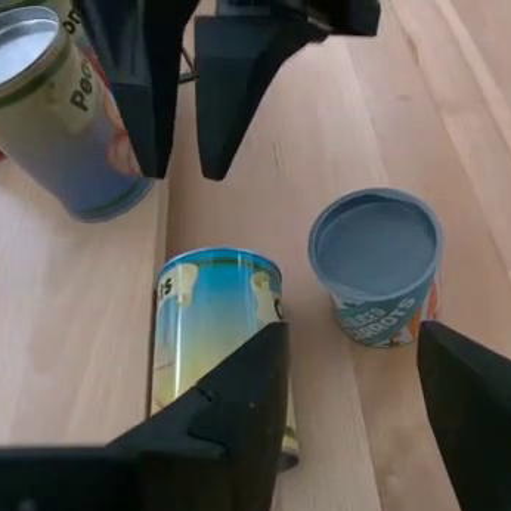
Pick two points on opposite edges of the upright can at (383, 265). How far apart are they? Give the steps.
Actual size: about 5.9 cm
Opposite edges: (329, 292), (441, 237)
Size in pixels = sqrt((441 - 329)^2 + (292 - 237)^2) = 125 px
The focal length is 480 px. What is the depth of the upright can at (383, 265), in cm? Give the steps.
Depth = focal length * actual size / size in pixels = 480 * 5.9 / 125 = 22.7 cm
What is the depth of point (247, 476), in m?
0.06
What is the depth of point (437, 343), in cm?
9.2
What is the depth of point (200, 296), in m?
0.22
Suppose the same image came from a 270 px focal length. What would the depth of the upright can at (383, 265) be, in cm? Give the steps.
Depth = focal length * actual size / size in pixels = 270 * 5.9 / 125 = 12.7 cm
